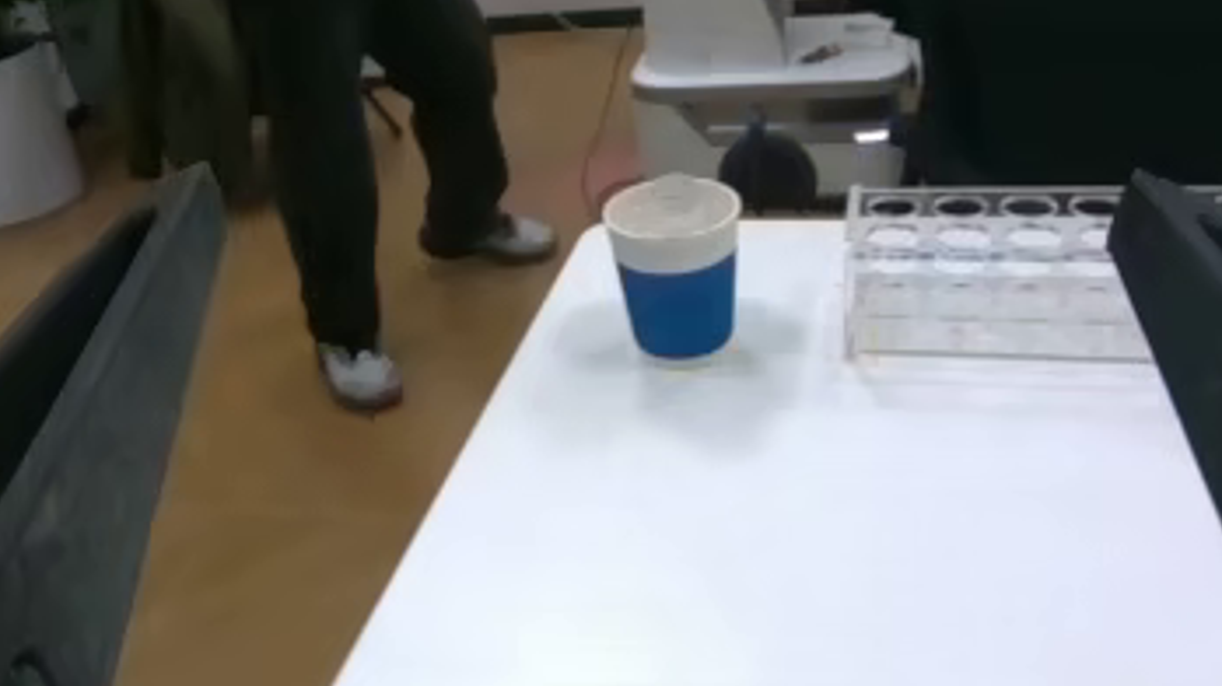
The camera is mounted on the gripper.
Prompt: How wide should I open the fingers to get around the blue-and-white paper cup?
Response: Around 0.062 m across.

Prompt: From the image, estimate how long the blue-and-white paper cup really is.
Response: I make the blue-and-white paper cup about 0.107 m.

